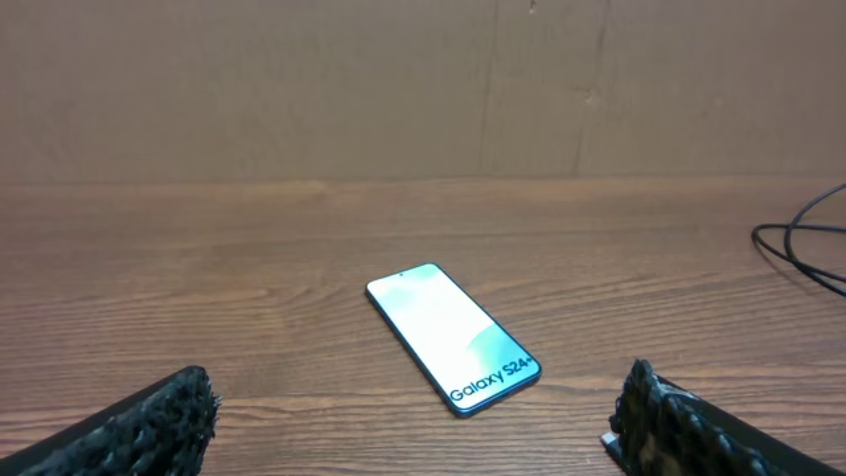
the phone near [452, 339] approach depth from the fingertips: 0.194 m.
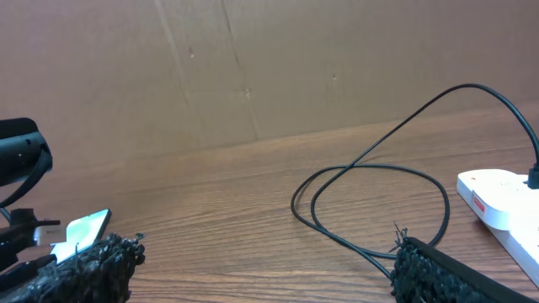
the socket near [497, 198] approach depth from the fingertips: 0.151 m.
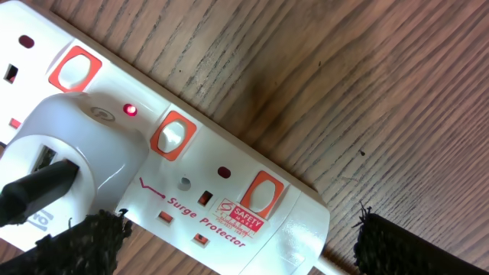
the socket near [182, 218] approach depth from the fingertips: 0.029 m.
